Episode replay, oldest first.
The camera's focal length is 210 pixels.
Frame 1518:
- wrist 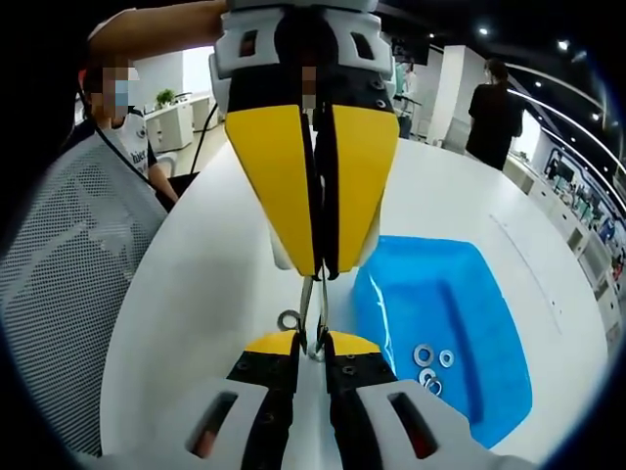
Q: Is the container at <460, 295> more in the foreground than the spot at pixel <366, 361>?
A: no
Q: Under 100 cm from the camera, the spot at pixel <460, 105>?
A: no
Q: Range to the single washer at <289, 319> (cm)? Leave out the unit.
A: 15.0
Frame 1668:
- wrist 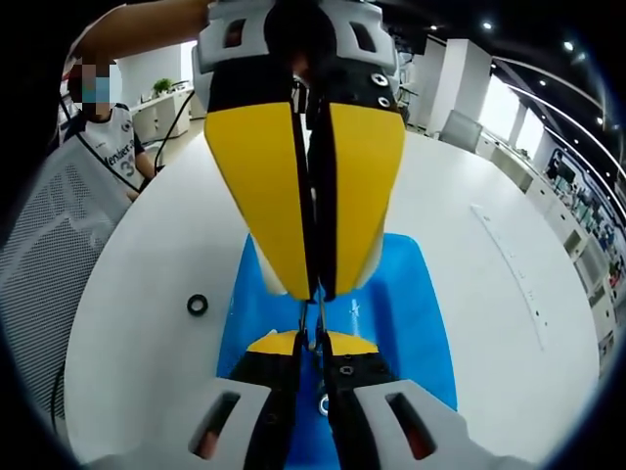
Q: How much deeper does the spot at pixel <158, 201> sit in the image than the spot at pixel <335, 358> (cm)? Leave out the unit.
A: 15.1
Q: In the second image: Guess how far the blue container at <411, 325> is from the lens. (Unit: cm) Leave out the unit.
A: 12.6
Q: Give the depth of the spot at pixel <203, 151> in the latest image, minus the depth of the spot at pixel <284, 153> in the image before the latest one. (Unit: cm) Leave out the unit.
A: 28.7
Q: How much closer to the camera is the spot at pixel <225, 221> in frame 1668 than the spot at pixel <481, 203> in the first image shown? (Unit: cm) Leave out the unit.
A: 13.2
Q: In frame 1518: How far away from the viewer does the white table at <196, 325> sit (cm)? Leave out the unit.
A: 13.5
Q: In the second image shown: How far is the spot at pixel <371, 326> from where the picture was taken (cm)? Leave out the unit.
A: 14.6
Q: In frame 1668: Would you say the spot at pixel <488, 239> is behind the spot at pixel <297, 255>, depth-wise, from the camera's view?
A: yes
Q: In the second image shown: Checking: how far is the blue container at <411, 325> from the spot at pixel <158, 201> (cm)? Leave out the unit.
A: 32.4
